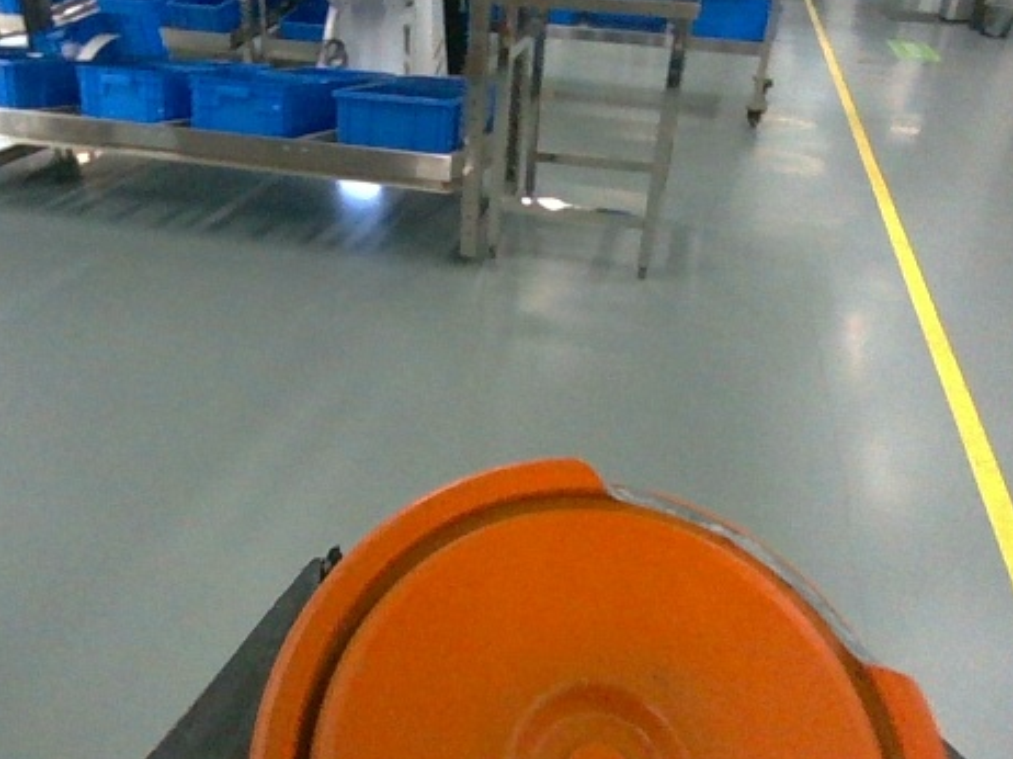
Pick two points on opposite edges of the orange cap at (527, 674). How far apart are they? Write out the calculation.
Real span ≈ 5.1 cm
Opposite edges: (270, 674), (902, 674)
Apparent span = 902 - 270 = 632 px
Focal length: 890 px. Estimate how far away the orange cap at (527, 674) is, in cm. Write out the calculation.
Depth = focal length * real span / apparent span = 890 * 5.1 / 632 = 7.2 cm
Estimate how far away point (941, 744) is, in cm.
6.8
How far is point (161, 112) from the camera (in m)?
2.740
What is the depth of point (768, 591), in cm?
7.1
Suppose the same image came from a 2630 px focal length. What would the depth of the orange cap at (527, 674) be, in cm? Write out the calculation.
Depth = focal length * real span / apparent span = 2630 * 5.1 / 632 = 21.2 cm
